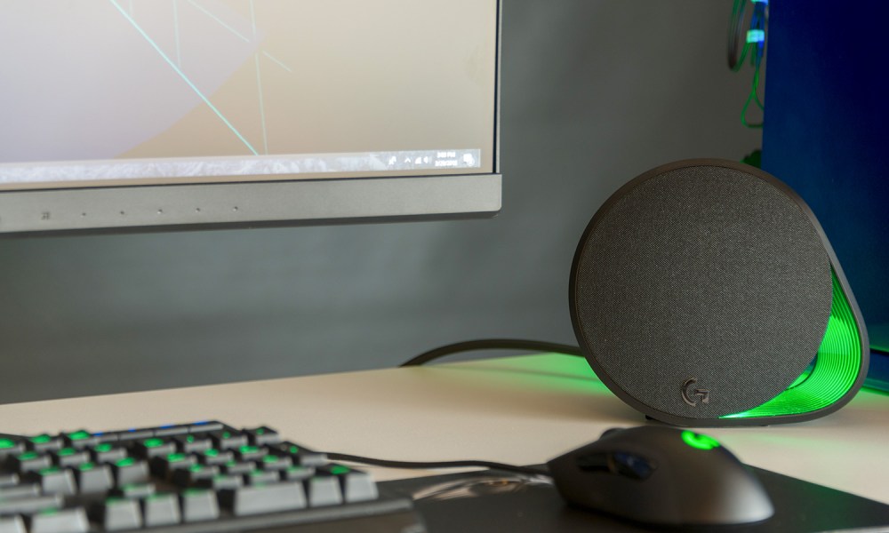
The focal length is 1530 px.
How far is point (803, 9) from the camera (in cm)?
116.5
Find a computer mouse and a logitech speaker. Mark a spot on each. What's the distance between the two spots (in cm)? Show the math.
Computer mouse: pixel (660, 479), depth ≈ 74.1 cm
Logitech speaker: pixel (716, 300), depth ≈ 94.1 cm
Offset across the image ≈ 10.3 cm
Depth offset = 94.1 - 74.1 = 20.0 cm
Distance = √(offset across the image² + depth offset²) = √(10.3² + 20.0²) = 22.5 cm
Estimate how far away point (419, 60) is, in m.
0.996
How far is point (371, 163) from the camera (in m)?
0.992
